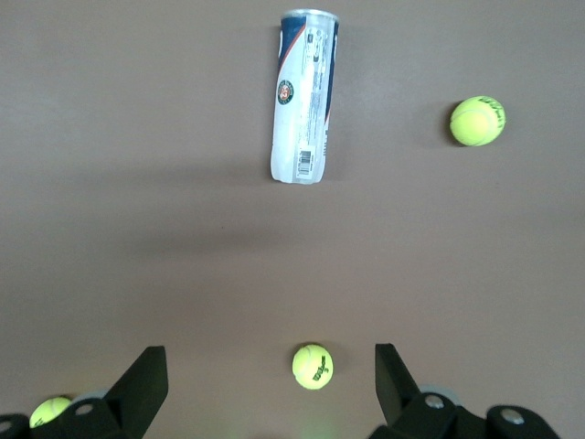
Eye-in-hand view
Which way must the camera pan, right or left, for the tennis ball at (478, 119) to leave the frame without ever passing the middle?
left
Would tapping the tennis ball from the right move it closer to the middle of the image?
yes
